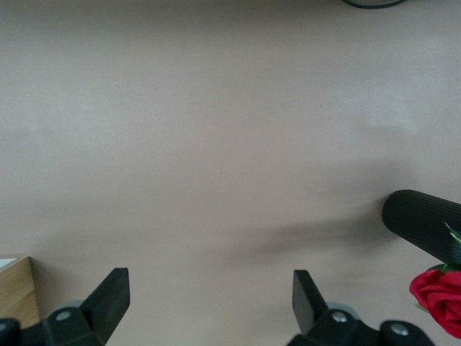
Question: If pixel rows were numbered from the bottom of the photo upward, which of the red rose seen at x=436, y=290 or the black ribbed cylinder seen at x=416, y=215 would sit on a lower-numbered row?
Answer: the red rose

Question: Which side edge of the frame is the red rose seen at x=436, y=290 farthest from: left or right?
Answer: left

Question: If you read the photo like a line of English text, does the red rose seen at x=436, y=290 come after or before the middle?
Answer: after

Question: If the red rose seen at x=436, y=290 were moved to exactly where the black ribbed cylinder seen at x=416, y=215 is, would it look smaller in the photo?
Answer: yes

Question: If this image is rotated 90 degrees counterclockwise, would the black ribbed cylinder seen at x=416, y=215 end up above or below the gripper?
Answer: above

